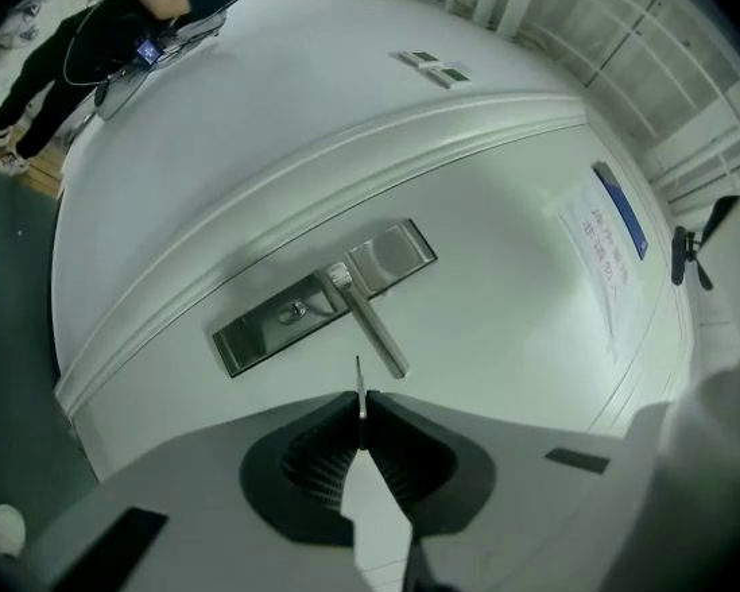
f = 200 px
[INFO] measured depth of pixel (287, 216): 26.4 centimeters
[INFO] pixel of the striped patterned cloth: not found
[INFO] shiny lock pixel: (286, 318)
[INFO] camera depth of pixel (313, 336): 25.7 centimeters
